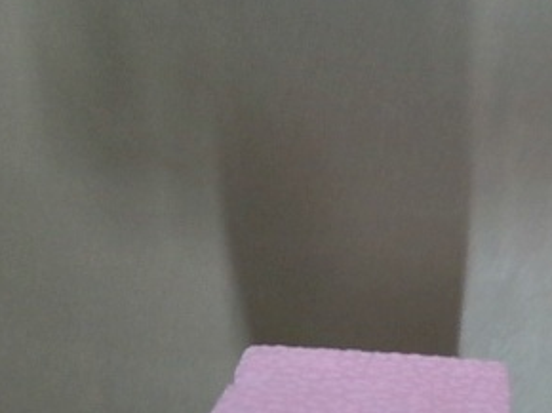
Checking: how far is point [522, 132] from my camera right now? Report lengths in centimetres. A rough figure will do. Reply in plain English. Measured from the camera, point [522, 132] is 20 centimetres away.
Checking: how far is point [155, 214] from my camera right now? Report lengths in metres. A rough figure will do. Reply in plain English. The camera sees point [155, 214] at a depth of 0.22 metres.
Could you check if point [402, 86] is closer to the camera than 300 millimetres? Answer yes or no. yes
